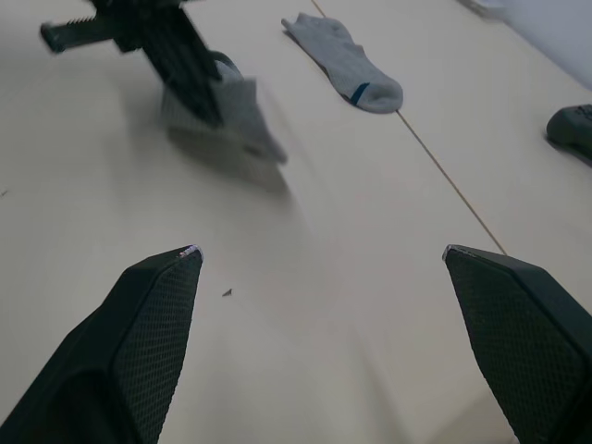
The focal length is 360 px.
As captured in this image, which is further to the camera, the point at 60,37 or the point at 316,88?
the point at 316,88

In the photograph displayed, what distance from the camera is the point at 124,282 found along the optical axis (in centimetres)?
7.1

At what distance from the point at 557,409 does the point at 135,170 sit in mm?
270

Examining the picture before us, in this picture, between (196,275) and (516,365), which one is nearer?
(516,365)

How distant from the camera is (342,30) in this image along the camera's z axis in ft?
1.641

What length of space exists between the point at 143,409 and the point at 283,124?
307mm

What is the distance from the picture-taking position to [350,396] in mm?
210

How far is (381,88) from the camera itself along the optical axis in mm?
420

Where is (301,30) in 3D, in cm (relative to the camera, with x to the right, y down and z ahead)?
(0.4, -24.4, 46.6)

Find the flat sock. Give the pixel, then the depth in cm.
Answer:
(347,64), 44.2 cm

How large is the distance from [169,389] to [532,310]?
0.074m

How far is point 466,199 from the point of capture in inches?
13.98

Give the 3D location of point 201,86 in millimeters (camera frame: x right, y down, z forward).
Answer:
(-63, -88, 238)

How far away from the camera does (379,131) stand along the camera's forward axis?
0.386 m

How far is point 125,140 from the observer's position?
279 millimetres

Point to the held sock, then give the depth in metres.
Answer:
(231, 111), 0.251 metres

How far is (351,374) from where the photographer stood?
8.59 inches

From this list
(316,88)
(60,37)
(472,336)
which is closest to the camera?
(472,336)
